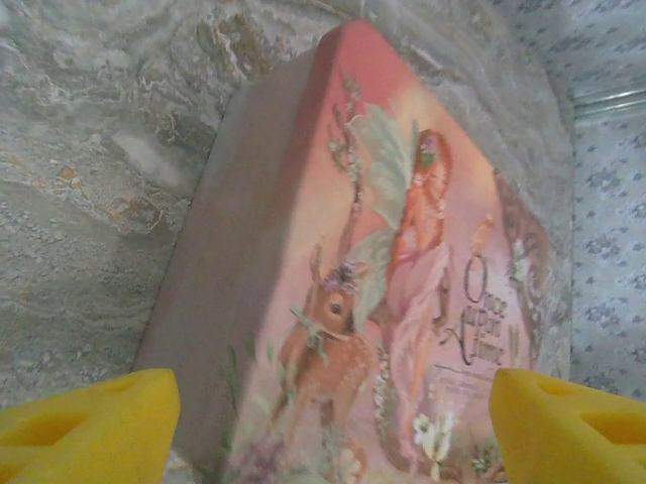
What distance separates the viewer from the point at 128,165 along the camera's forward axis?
0.17 m

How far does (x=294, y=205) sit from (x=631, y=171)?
29.20 inches

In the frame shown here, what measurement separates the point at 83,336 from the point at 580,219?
77.4 cm

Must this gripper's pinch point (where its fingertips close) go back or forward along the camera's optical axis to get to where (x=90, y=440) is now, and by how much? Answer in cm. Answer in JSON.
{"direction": "back", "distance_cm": 3.1}

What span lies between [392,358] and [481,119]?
33.4 centimetres

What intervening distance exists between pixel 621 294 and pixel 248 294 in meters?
0.73

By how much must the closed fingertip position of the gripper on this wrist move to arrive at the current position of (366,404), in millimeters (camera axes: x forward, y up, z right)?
(61, -28, 14)

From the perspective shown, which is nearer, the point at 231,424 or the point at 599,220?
the point at 231,424

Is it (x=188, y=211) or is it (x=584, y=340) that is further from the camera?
(x=584, y=340)

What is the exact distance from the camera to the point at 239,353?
0.396 ft

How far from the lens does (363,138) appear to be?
0.15 m

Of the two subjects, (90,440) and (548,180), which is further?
(548,180)

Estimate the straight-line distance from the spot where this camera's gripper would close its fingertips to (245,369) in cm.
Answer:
3.5

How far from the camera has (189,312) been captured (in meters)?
0.15

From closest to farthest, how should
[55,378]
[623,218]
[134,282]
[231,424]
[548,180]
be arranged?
[231,424], [55,378], [134,282], [548,180], [623,218]

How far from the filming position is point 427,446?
0.18 meters

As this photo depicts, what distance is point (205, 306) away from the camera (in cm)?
14.6

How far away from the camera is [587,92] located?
662 mm

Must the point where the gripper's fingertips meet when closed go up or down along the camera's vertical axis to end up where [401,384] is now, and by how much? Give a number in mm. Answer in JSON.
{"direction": "down", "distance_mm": 26}

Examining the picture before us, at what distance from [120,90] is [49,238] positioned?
0.229 feet

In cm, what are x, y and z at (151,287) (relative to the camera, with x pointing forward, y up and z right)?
(18.0, -2.1, -8.0)

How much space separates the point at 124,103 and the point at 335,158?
0.334ft

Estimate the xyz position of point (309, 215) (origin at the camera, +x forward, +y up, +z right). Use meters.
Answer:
(0.132, 0.009, -0.006)

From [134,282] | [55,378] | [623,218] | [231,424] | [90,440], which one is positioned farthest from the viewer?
[623,218]

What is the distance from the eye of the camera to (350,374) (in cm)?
14.7

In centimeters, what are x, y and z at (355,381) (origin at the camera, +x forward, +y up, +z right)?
(14.9, -5.2, 1.1)

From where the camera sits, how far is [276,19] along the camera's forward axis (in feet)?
0.75
